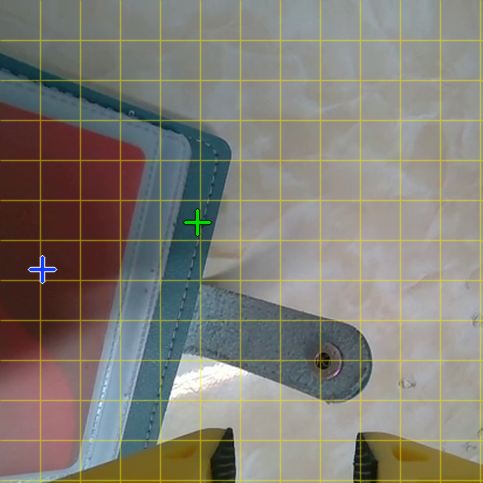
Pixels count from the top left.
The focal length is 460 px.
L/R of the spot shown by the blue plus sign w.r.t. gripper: left
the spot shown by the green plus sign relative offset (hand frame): 27 millimeters left, 32 millimeters up, 50 millimeters forward
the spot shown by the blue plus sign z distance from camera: 105 millimeters
